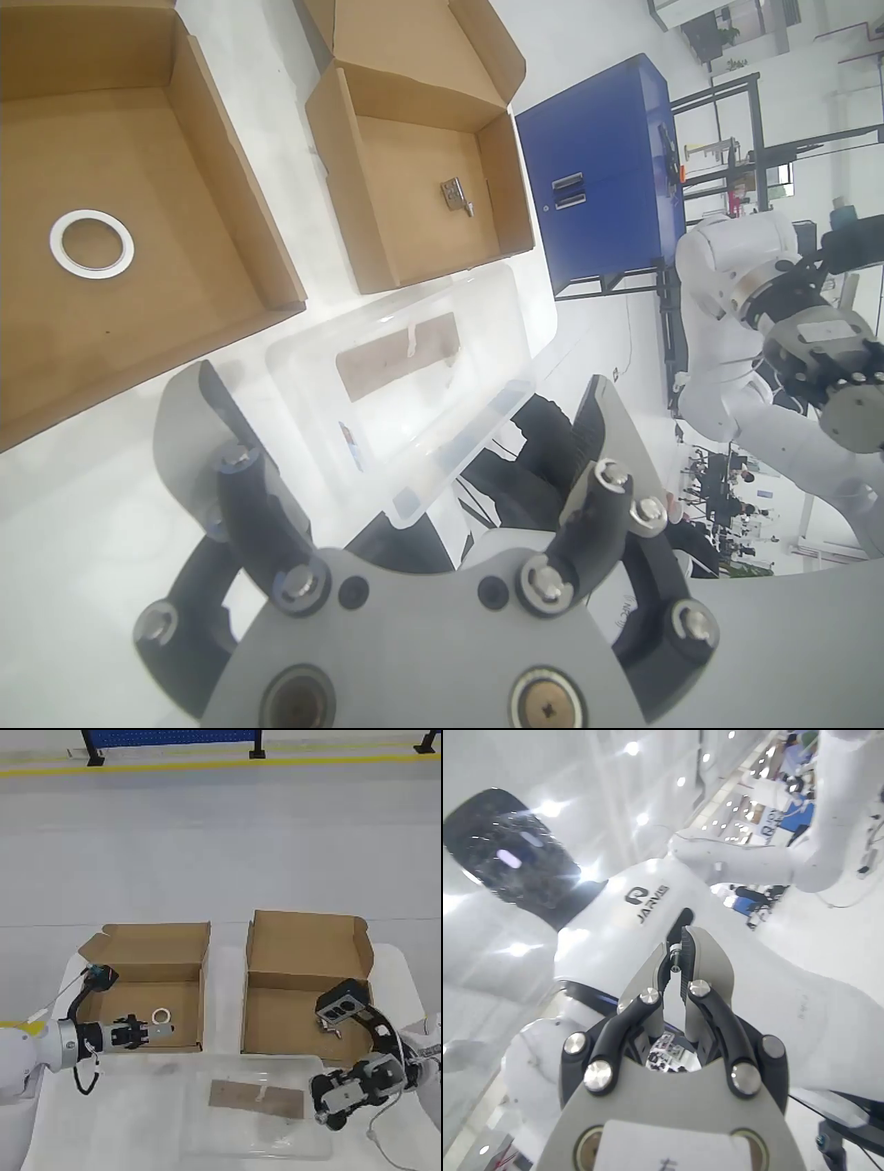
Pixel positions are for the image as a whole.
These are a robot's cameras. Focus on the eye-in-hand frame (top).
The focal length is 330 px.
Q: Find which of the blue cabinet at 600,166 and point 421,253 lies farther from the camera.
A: blue cabinet at 600,166
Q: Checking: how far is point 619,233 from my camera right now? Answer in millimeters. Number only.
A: 1125
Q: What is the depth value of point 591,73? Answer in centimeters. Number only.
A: 277.0
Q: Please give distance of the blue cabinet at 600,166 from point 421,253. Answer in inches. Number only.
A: 39.2
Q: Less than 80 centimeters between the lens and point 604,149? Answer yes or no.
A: no
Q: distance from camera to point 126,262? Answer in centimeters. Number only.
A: 23.6
